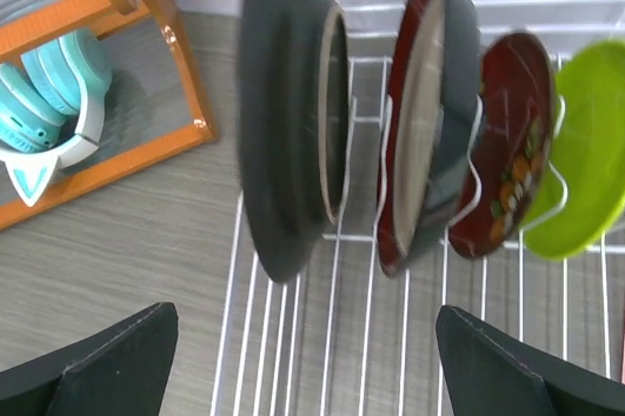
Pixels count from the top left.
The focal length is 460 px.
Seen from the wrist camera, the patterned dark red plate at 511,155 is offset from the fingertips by 13.8 cm right.
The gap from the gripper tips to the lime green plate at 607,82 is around 29.0 cm.
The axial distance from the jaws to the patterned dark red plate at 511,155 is 17.3 cm.
